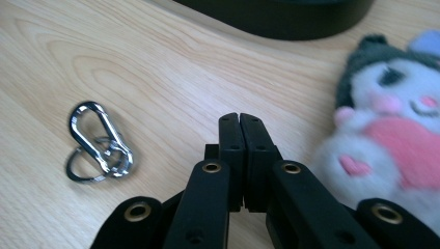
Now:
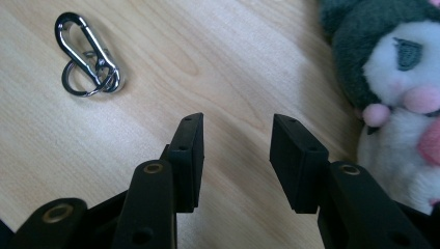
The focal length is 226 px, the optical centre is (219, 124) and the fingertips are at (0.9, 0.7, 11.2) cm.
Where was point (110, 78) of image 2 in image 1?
[120, 162]
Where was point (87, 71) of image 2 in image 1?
[96, 156]
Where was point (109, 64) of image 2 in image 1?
[121, 148]
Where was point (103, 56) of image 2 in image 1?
[116, 139]
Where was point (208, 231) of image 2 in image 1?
out of view
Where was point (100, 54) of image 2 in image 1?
[113, 138]
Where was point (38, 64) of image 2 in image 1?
[41, 154]
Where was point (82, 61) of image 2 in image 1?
[91, 146]
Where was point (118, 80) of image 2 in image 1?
[130, 164]
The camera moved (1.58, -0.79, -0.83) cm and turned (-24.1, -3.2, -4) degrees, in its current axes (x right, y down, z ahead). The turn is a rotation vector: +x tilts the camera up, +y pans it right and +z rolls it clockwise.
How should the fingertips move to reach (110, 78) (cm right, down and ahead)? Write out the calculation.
In image 1: (120, 162)
Lens distortion: small
Without the rotation = (120, 162) rotated by (24.1, 3.2, 4) degrees = (134, 59)
Parallax in x = 134 - 110 = 24 px
Pixels from centre = 134 - 219 = -85 px
Depth = (focal length * move right - pixels from centre * move ahead) / parallax = (226 * 1.58 - (-85) * (-0.83)) / 24 = (357.08 - 70.55) / 24 = 286.53 / 24 = 11.9 cm
Right of the camera = (x - centre x) * depth / focal length = (110 - 219) * 11.9 / 226 = -5.7 cm
Down from the camera = (y - centre y) * depth / focal length = (78 - 124) * 11.9 / 226 = -2.4 cm
From the fingertips = (right, down, depth) - fingertips = (-5.7, -2.4, 11.9) - (0.9, 0.7, 11.2) = (-6.6, -3.1, 0.7) cm
Is that point where the fingertips would close? no
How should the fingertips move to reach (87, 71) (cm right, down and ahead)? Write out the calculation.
In image 1: (96, 156)
Lens distortion: small
Without the rotation = (96, 156) rotated by (24.1, 3.2, 4) degrees = (109, 51)
Parallax in x = 109 - 87 = 22 px
Pixels from centre = 109 - 219 = -110 px
Depth = (focal length * move right - pixels from centre * move ahead) / parallax = (226 * 1.58 - (-110) * (-0.83)) / 22 = (357.08 - 91.3) / 22 = 265.78 / 22 = 12.1 cm
Right of the camera = (x - centre x) * depth / focal length = (87 - 219) * 12.1 / 226 = -7.1 cm
Down from the camera = (y - centre y) * depth / focal length = (71 - 124) * 12.1 / 226 = -2.8 cm
From the fingertips = (right, down, depth) - fingertips = (-7.1, -2.8, 12.1) - (0.9, 0.7, 11.2) = (-8.0, -3.5, 0.9) cm
Is that point where the fingertips would close? no
